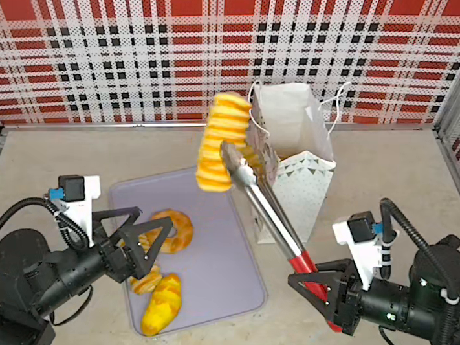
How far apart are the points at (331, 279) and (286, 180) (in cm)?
27.9
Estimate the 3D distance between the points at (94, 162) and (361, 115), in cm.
70.5
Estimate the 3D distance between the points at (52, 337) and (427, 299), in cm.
43.9
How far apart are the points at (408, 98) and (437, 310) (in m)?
0.80
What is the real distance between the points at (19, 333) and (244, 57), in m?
0.82
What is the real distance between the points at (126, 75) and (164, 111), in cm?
15.8
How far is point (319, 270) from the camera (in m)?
0.66
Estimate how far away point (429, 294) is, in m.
0.53
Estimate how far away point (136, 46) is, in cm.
109.8
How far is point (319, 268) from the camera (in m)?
0.66
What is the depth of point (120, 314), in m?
0.91
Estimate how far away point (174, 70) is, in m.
1.17
